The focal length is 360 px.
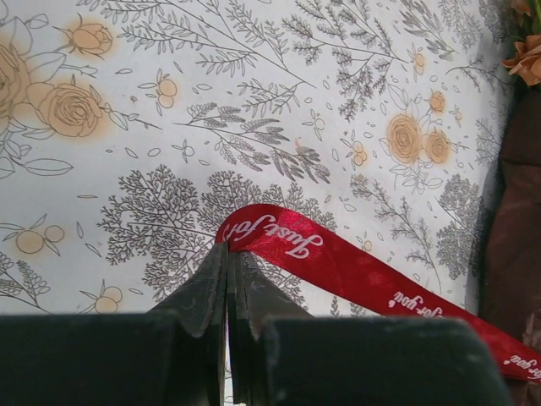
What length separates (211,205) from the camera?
208 mm

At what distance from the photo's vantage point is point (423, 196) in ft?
1.001

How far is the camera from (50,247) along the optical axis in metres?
0.163

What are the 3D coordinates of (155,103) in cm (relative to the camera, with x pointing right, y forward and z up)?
(-6.3, 19.4, 5.4)

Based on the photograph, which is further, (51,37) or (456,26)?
(456,26)

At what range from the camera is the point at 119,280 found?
0.588 ft

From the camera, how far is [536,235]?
0.315 meters

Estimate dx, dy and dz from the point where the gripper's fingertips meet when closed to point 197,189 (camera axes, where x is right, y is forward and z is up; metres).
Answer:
(-0.026, 0.056, 0.028)

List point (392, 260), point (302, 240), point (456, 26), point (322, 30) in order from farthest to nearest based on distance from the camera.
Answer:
point (456, 26) → point (392, 260) → point (322, 30) → point (302, 240)

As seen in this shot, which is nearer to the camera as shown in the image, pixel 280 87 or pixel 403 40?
pixel 280 87

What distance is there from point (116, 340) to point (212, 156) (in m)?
0.185

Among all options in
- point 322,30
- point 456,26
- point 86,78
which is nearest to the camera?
point 86,78

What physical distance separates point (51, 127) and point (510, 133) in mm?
386

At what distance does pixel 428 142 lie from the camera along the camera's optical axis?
1.026ft

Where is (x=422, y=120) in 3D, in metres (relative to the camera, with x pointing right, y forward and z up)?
(0.124, 0.310, 0.068)

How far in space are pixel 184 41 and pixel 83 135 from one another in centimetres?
8.0

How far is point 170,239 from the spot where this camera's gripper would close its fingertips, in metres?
0.061

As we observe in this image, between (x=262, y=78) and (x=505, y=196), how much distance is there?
247 millimetres

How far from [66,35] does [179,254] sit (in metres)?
0.125

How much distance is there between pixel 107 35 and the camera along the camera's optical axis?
0.182 meters

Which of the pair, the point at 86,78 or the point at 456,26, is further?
the point at 456,26

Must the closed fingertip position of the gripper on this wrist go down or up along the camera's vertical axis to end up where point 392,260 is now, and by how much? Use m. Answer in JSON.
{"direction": "down", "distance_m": 0.023}

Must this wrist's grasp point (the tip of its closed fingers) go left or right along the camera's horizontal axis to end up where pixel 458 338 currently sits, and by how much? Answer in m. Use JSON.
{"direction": "right", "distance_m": 0.032}

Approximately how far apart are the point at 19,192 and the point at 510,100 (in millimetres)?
429

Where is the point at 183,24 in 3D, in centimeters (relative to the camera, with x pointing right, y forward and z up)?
(-5.0, 20.5, 10.2)

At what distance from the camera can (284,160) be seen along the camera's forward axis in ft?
0.775

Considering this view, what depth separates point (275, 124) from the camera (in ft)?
0.768
